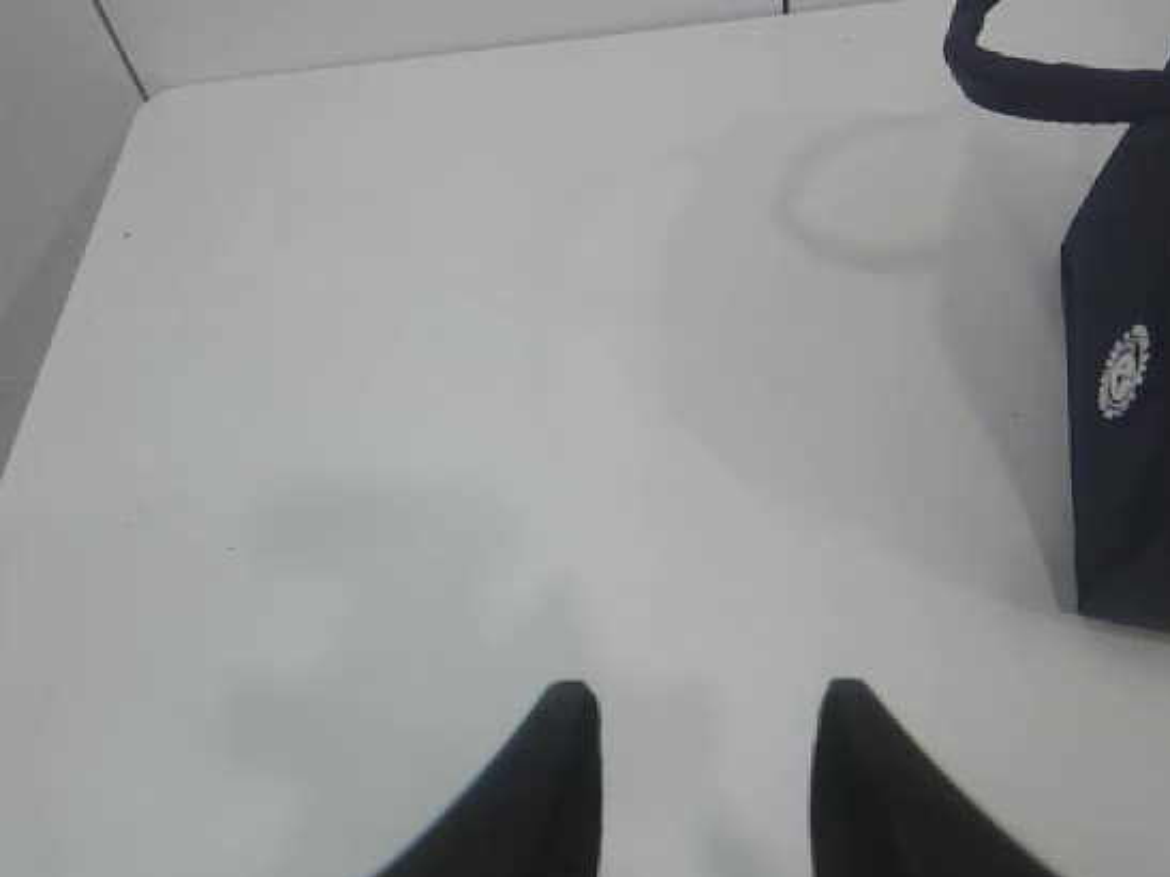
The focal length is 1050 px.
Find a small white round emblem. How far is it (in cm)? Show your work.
Pixel: (1124, 371)
Endpoints: (1108, 419), (1139, 324)
Apparent size = sqrt((1139 - 1108)**2 + (419 - 324)**2) = 100 px
True size ~ 3.4 cm
Depth = focal length * true size / apparent size = 1050 * 3.4 / 100 = 35.7 cm
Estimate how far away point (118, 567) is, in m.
0.43
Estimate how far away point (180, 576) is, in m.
0.43
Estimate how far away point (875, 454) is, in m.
0.45
